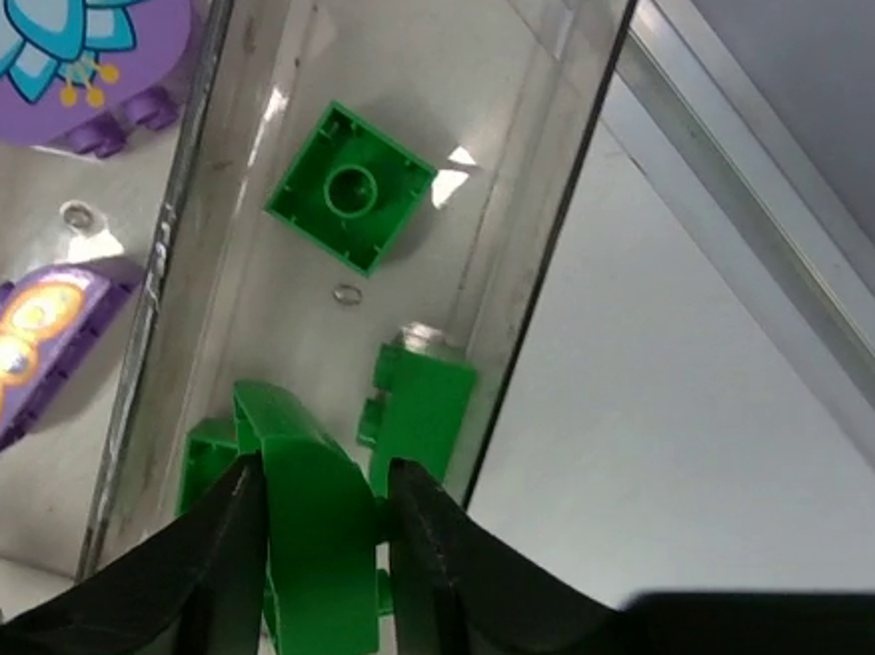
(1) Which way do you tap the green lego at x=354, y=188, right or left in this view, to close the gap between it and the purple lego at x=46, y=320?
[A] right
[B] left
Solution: B
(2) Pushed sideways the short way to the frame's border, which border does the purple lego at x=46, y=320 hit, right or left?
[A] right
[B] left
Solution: B
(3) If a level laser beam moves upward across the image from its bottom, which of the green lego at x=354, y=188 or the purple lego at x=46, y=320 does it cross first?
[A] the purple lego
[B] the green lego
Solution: A
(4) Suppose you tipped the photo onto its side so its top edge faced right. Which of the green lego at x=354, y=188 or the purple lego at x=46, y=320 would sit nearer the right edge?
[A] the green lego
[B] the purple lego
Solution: A
